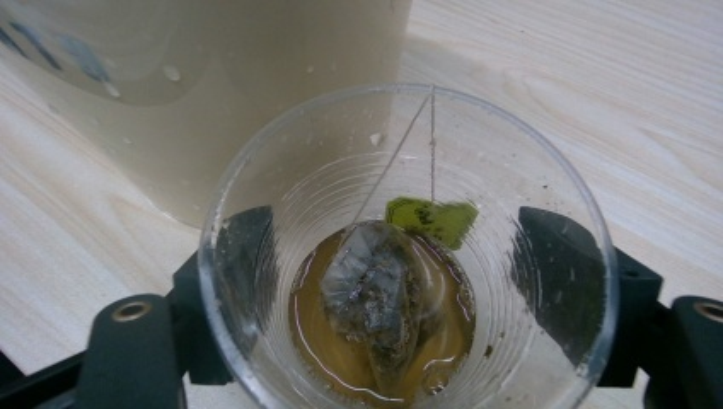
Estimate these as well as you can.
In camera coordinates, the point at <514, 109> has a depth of 206 millimetres.
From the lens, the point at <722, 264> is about 165 millimetres away.
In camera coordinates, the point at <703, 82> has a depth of 224 millimetres.
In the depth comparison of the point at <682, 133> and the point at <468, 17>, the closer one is the point at <682, 133>.
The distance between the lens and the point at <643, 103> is 213 millimetres.
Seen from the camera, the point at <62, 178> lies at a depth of 183 millimetres.
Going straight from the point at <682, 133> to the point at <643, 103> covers 26 millimetres.
